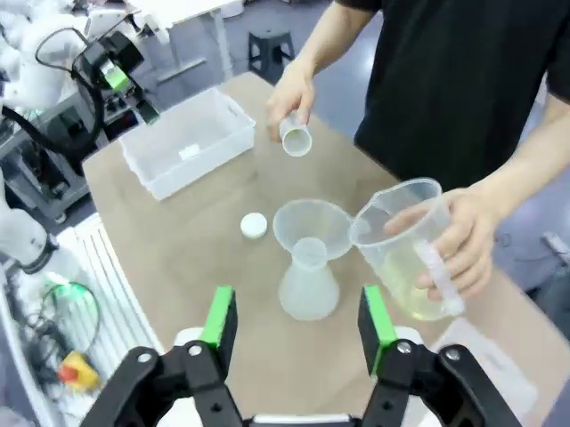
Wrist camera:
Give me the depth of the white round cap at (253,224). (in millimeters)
631 mm
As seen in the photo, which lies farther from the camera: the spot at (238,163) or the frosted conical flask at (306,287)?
the spot at (238,163)
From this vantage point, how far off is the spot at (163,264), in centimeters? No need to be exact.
60 cm
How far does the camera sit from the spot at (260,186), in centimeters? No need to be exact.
70 cm
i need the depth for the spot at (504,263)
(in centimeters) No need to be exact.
149 cm
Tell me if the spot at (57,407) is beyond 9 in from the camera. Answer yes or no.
yes
